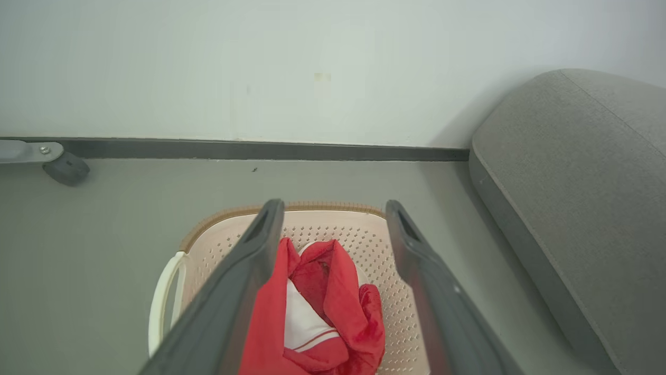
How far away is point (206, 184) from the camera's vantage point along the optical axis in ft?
1.720

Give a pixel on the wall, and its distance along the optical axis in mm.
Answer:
[447, 119], 618 mm

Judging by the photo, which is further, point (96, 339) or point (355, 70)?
point (355, 70)

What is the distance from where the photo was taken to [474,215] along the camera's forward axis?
63.2cm

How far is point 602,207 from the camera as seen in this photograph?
37.7 centimetres

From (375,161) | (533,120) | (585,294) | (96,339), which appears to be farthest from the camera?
(375,161)

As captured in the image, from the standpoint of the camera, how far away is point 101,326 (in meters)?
0.341

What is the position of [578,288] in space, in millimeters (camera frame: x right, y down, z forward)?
(410, 168, 402)

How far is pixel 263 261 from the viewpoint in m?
0.087

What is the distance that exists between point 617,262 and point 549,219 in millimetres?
113

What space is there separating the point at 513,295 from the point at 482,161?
0.974 ft

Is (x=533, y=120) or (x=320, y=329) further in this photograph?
(x=533, y=120)

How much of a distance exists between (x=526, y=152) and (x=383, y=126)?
0.289 m

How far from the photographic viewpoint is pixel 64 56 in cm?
36.0

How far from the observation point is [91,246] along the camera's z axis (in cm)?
40.3

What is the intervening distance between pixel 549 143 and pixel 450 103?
0.210 meters

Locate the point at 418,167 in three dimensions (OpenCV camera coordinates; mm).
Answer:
(233, -53, 699)

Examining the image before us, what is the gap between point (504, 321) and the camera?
0.481 m

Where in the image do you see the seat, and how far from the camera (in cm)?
[574,198], 41.3 cm
